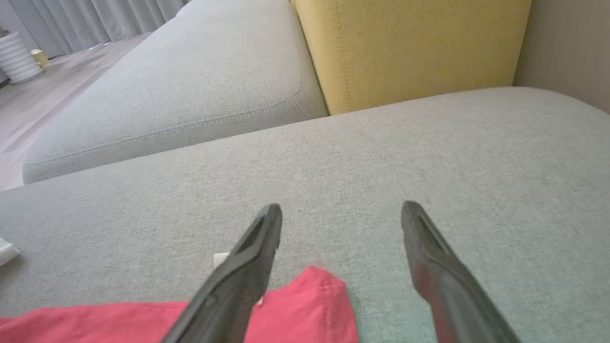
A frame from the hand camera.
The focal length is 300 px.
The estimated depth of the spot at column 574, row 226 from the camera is 17 centimetres.
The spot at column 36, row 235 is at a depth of 28 centimetres.
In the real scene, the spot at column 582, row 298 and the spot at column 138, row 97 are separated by 67 centimetres, point to point.
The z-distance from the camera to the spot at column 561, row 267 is 15 centimetres.
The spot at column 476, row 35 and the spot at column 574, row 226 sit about 33 centimetres from each other.
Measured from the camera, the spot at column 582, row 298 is 14 centimetres away.
